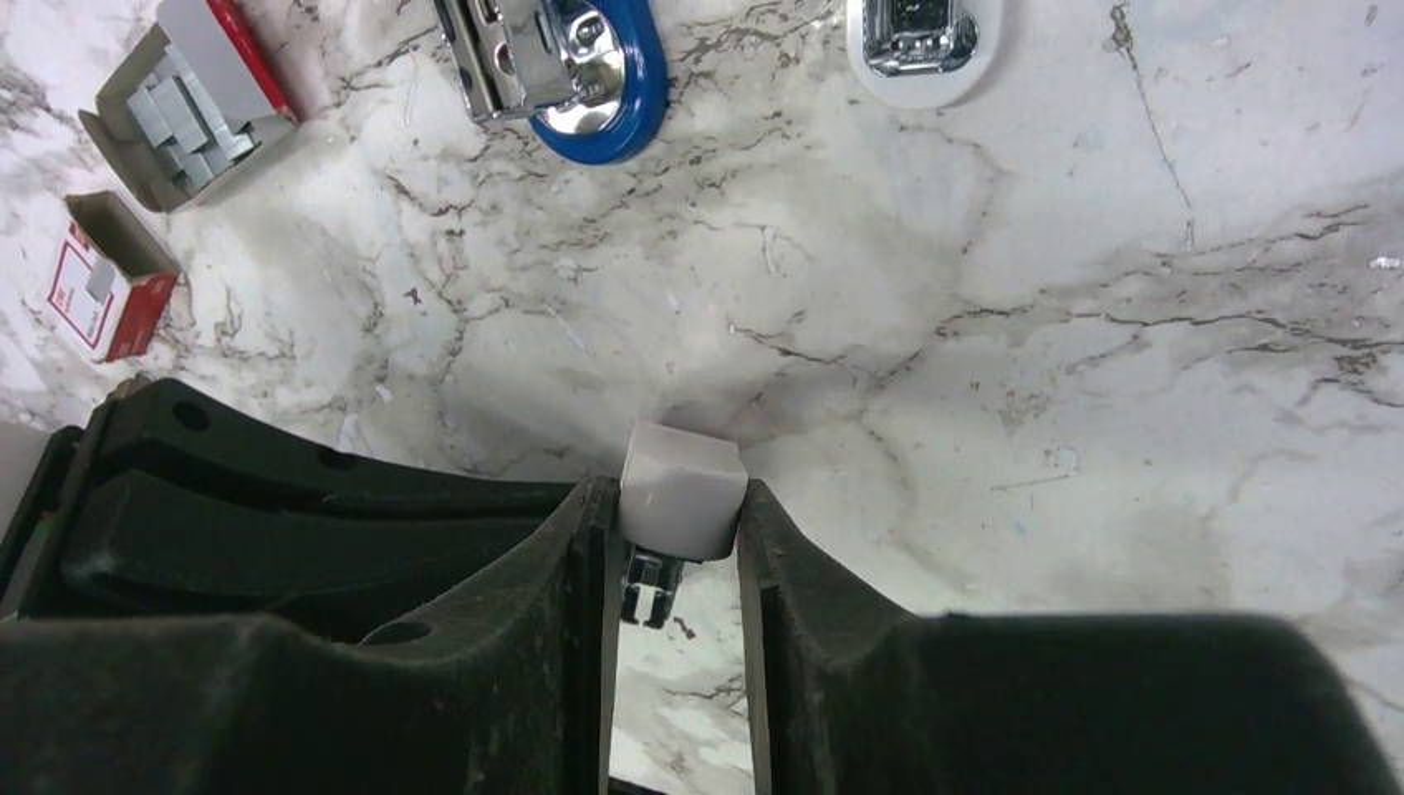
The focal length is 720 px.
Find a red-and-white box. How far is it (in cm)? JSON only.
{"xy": [115, 269], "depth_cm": 26.1}
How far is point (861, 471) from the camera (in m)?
0.181
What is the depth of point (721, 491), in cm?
12.1
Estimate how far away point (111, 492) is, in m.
0.138
